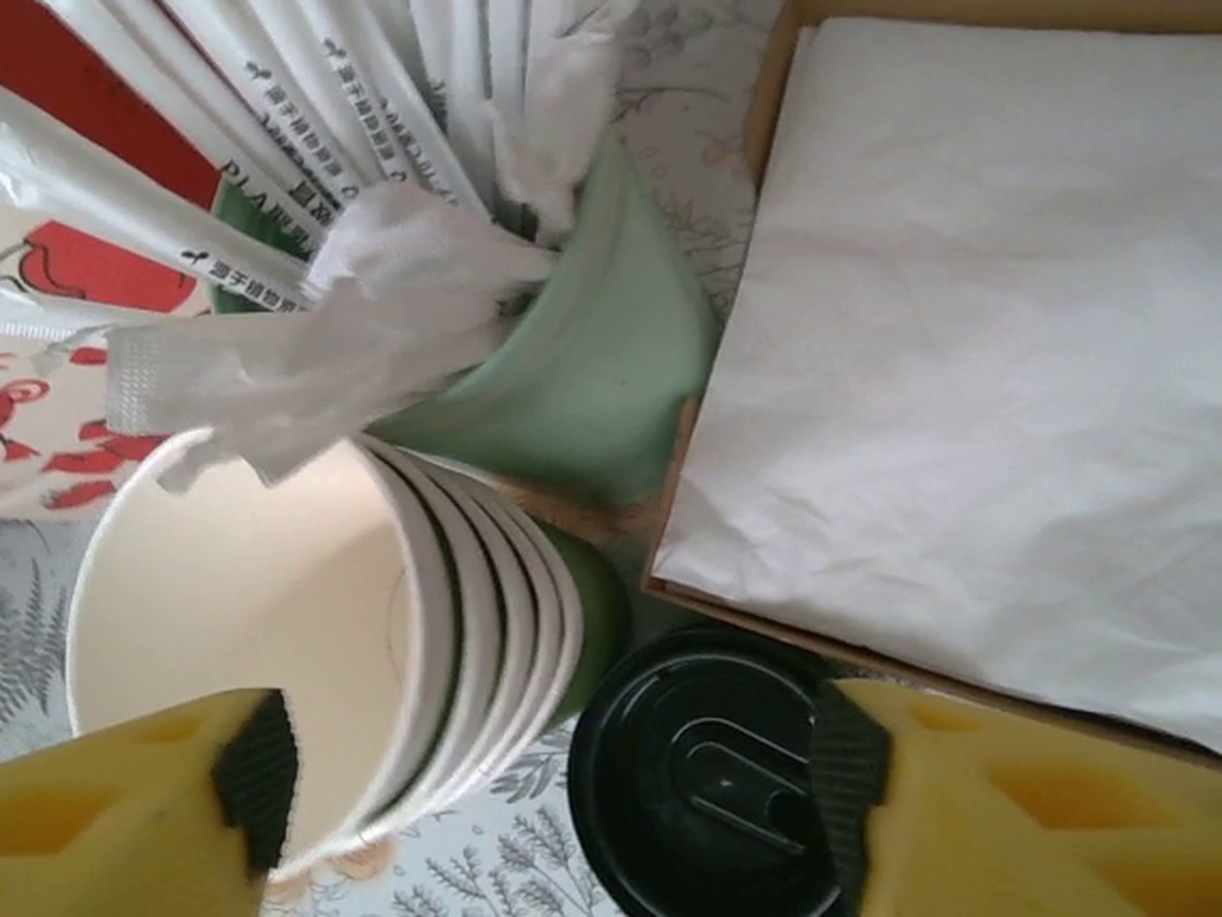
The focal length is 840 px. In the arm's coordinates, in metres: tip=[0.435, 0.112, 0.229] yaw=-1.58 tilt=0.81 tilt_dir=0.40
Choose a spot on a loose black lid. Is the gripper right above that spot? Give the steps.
Loose black lid: pixel (710, 779)
Spot straight below the gripper: (775, 674)
Offset right in the image ≈ -0.027 m
Offset up in the image ≈ -0.032 m
Image right, in the arm's axes = (cos(yaw), sin(yaw)) = (cos(-1.58), sin(-1.58)) = (-0.009, -1.000)
Image up, in the arm's axes = (-sin(yaw), cos(yaw)) = (1.000, -0.009)
Move = offset right × image right + offset up × image up = -0.027 × (-0.009, -1.000) + (-0.032) × (1.000, -0.009) = (-0.032, 0.027) m
Goal = tip + move = (0.435, 0.112) + (-0.032, 0.027) = (0.403, 0.139) m
Length of the move = √((-0.032)² + 0.027²) = 0.042 m
Lined up (within 0.02 m)? 0.042 ≥ 0.02, so no
